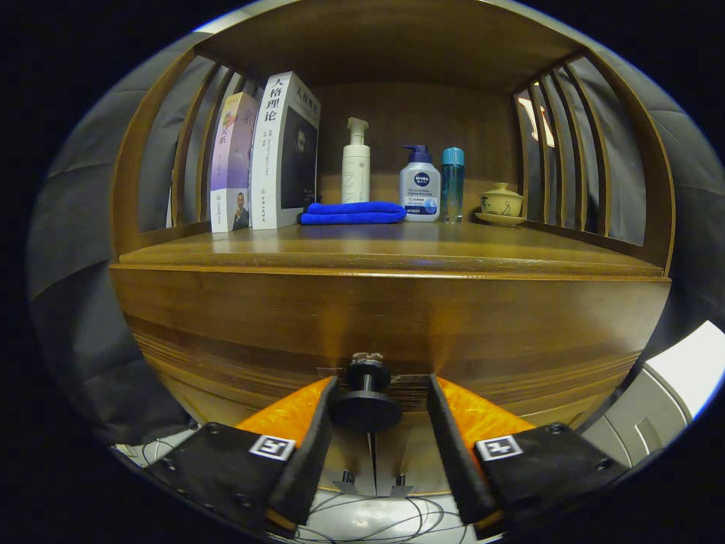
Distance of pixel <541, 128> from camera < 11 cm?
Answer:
nope
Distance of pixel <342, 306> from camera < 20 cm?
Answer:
yep
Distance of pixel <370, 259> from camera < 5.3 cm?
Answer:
nope
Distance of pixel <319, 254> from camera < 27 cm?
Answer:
yep
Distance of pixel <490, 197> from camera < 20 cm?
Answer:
nope
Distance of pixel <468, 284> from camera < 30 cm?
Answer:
yep
